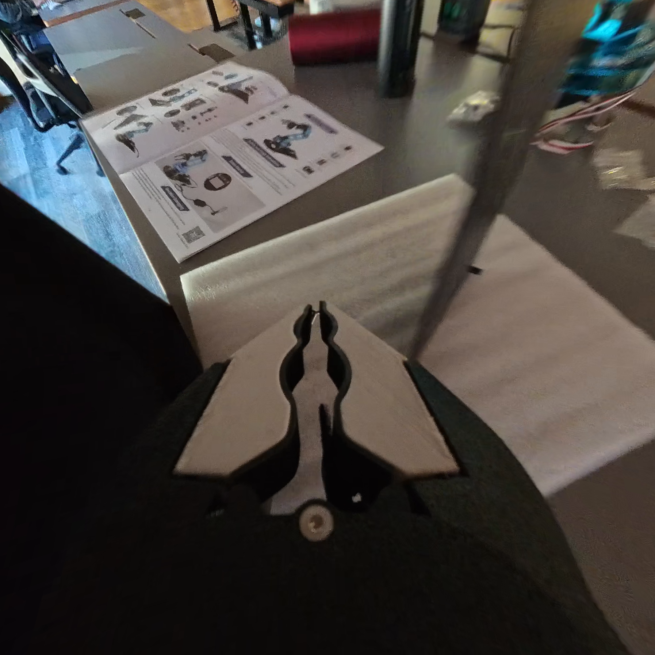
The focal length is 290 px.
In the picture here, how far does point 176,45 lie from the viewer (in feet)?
5.328

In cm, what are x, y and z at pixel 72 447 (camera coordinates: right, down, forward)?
(-10.8, 5.1, 12.1)

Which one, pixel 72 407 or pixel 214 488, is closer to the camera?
pixel 214 488

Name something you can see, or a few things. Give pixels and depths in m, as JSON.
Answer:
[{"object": "foam sheet", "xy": [348, 250], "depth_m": 0.289}, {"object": "plate", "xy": [492, 167], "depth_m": 0.100}, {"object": "open instruction booklet", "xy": [215, 155], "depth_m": 0.398}]

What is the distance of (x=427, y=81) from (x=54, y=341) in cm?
57.0

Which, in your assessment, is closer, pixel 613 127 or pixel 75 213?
pixel 613 127

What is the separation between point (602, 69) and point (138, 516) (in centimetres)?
49.0

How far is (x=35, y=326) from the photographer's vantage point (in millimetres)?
132

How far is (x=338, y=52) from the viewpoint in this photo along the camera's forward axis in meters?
0.496

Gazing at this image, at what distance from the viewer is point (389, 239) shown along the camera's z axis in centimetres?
29.3

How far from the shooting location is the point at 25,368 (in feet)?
0.389

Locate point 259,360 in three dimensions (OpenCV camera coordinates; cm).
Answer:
(-2.2, 1.1, 9.5)

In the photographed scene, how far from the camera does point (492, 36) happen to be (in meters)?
0.519

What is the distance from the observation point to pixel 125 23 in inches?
85.04

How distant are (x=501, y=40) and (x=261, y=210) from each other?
20.73 inches

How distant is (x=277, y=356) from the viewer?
96 mm

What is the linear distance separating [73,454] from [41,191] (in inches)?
131.69

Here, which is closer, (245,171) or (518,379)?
(518,379)
